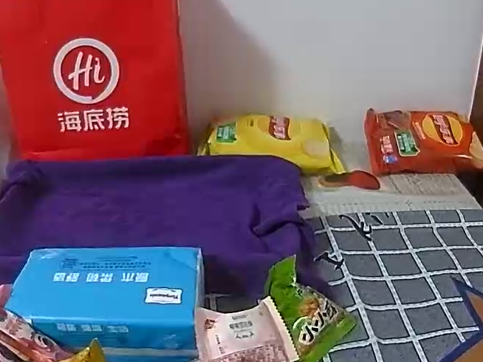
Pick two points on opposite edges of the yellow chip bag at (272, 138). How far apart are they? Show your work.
True span ≈ 16.4 cm
Edges: (212, 128), (333, 150)
Apparent span = sqrt((333 - 212)^2 + (150 - 128)^2) = 123 px
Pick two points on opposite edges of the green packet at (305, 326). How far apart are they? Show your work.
True span ≈ 7.4 cm
Edges: (266, 285), (329, 350)
Apparent span = sqrt((329 - 266)^2 + (350 - 285)^2) = 91 px
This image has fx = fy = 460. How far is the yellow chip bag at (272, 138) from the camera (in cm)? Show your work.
Depth = focal length * true span / apparent span = 460 * 16.4 / 123 = 61.3 cm
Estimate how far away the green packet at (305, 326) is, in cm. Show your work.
Depth = focal length * true span / apparent span = 460 * 7.4 / 91 = 37.4 cm
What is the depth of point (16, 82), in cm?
50.6
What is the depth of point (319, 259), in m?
0.445
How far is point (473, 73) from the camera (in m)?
0.619
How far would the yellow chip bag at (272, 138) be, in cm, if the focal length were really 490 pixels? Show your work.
Depth = focal length * true span / apparent span = 490 * 16.4 / 123 = 65.3 cm
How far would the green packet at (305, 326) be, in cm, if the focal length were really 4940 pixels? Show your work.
Depth = focal length * true span / apparent span = 4940 * 7.4 / 91 = 401.7 cm
